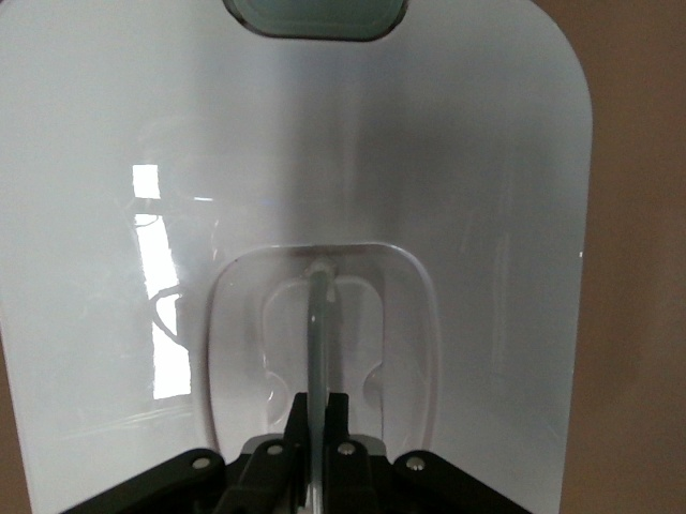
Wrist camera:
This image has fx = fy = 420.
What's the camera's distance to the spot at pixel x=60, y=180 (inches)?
roughly 7.6 inches
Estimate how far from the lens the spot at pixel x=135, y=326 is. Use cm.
roughly 21.9 centimeters
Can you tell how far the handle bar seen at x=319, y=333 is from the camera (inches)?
roughly 8.0 inches
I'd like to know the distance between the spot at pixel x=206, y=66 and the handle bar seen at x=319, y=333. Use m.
roughly 0.139 meters
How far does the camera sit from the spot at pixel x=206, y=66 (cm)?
roughly 19.6 centimeters
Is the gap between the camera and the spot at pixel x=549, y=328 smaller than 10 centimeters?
no
